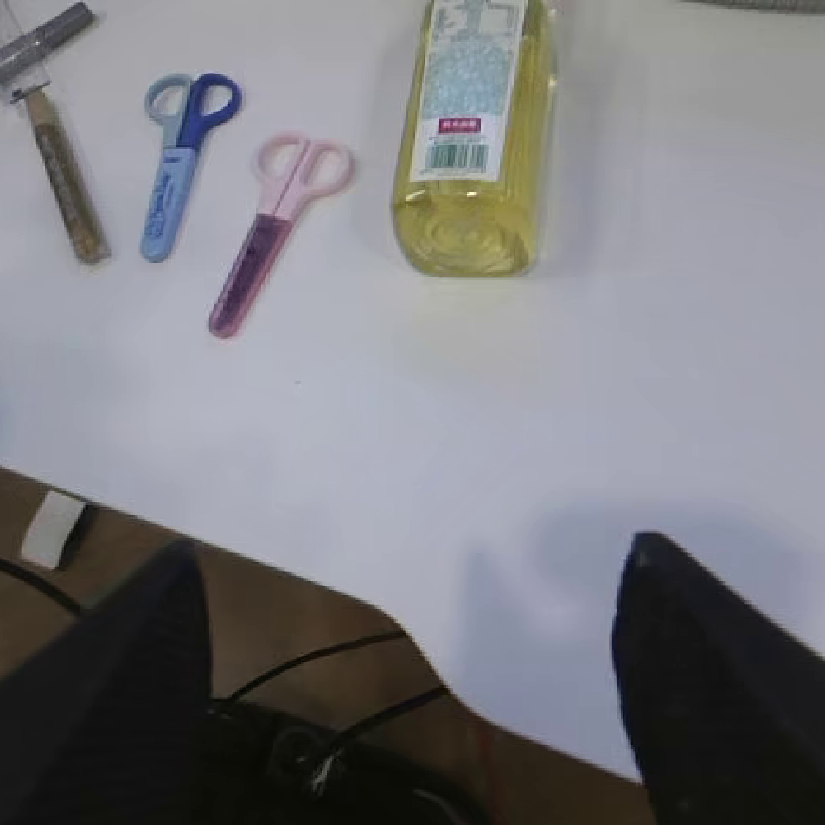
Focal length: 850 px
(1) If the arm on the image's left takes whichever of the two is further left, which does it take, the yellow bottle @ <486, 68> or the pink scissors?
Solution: The pink scissors.
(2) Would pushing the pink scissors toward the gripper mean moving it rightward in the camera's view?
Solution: Yes.
